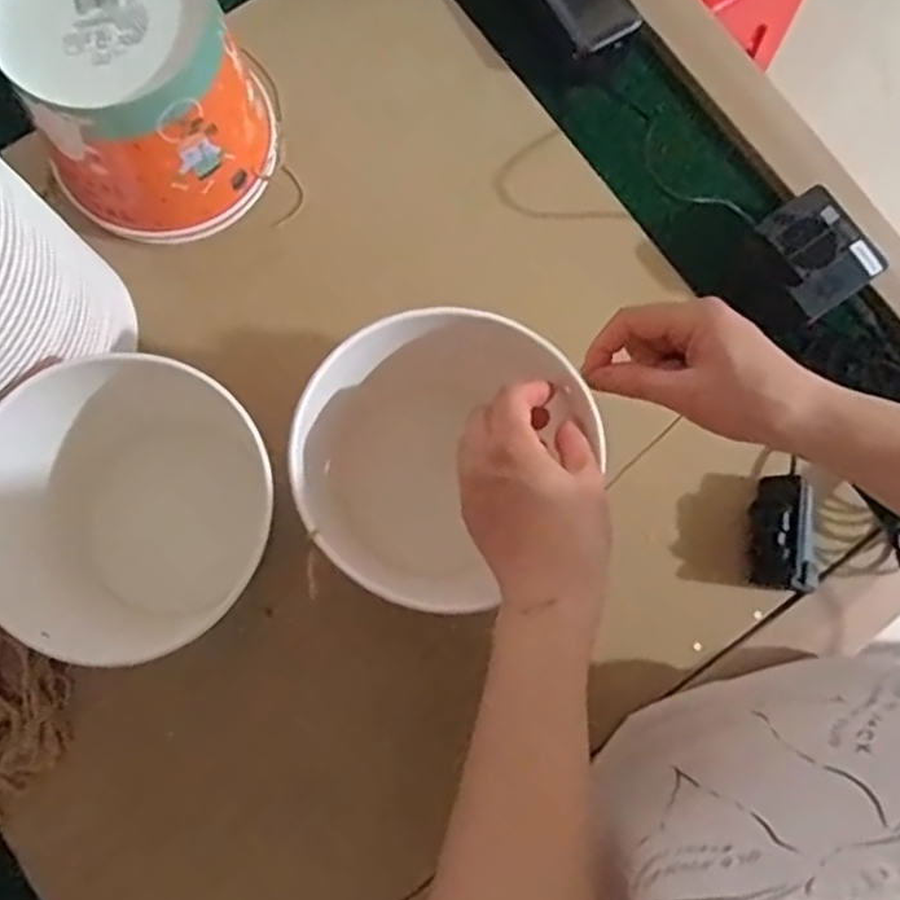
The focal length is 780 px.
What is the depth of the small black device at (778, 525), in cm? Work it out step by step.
Edges: (778, 475), (783, 591)
Physical span ≈ 7.7 cm
Span in pixels = √((783 − 778)² + (591 − 475)²) = 116 px
Depth = focal length × physical span ÷ span in pixels = 780 × 7.7 ÷ 116 = 51.8 cm
